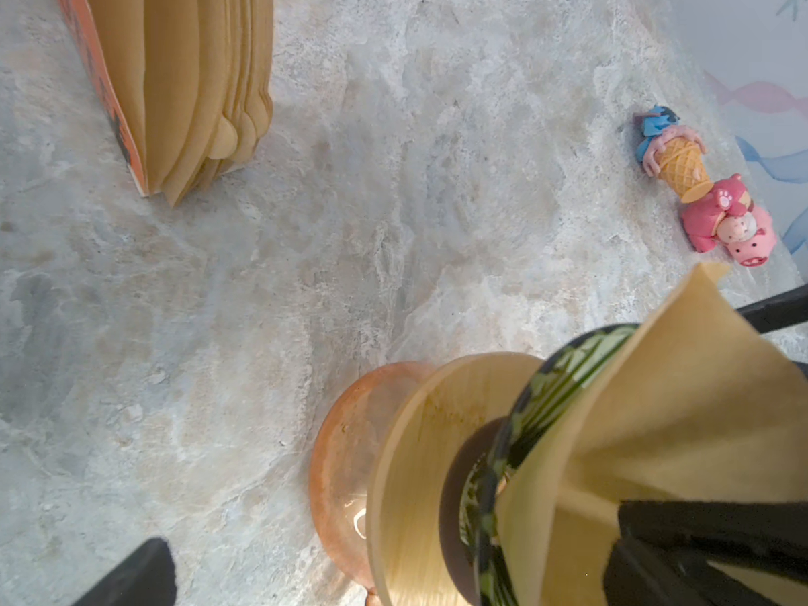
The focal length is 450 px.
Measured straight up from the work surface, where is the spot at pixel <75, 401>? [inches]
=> Its height is 0 inches.
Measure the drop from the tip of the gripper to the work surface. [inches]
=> The drop is 5 inches.
